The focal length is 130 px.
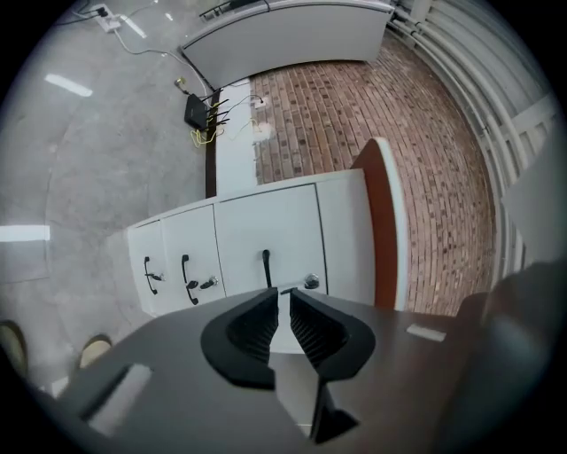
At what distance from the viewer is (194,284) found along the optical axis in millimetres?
234

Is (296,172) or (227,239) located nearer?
(227,239)

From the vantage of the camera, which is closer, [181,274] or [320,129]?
[181,274]

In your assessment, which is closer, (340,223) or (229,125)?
(340,223)

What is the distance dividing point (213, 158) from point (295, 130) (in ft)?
1.896

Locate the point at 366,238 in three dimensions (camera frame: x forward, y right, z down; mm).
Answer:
(175, 119, 18)

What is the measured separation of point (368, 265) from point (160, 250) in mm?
460

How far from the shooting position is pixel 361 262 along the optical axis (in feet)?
0.576

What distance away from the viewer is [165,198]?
0.504 meters

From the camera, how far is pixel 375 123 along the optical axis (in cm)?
64.4

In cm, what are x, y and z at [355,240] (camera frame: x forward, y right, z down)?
(17.7, 10.3, 2.2)

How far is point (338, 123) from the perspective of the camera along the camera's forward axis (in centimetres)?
69.1

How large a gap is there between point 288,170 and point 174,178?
2.073 feet

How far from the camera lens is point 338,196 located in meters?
0.181

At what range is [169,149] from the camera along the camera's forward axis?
0.519m

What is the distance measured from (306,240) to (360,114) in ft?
3.318

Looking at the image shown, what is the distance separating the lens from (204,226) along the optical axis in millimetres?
233

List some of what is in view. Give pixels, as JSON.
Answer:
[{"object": "black handle", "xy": [266, 264]}]
